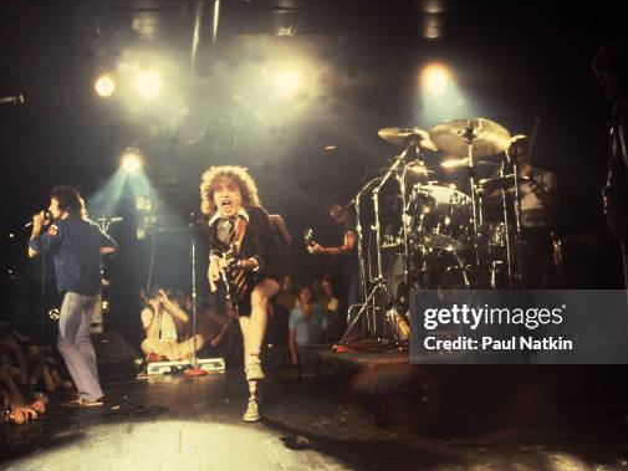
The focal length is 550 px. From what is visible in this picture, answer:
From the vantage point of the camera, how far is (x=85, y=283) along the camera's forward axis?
5.17 m

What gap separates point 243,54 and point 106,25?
1.56 metres

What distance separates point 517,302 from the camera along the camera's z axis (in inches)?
172

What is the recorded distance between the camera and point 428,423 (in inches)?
129

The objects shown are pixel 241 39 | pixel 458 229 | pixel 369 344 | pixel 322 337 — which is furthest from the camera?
pixel 322 337

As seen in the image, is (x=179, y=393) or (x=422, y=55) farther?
(x=422, y=55)

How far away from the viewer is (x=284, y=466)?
251 centimetres

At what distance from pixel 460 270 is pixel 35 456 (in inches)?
141

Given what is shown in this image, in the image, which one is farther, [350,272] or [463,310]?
[350,272]

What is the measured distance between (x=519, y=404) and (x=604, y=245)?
8.15 ft

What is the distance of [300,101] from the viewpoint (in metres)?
8.02

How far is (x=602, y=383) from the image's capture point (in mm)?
3844

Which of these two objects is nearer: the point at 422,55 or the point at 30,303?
the point at 422,55

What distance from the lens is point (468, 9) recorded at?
5.62 metres

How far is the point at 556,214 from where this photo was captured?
500cm

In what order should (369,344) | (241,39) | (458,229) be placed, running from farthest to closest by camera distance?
(241,39) → (458,229) → (369,344)

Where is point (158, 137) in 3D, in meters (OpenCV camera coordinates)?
(-2.51, -1.59, 9.04)

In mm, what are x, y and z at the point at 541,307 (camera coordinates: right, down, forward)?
(1916, 607, 4526)

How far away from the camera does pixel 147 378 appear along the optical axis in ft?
24.5

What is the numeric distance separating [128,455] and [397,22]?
5013mm

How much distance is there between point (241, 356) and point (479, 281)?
4660 mm

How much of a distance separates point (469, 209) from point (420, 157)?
0.89 meters

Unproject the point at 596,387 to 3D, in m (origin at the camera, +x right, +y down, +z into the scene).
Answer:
(2.02, 1.09, 3.82)
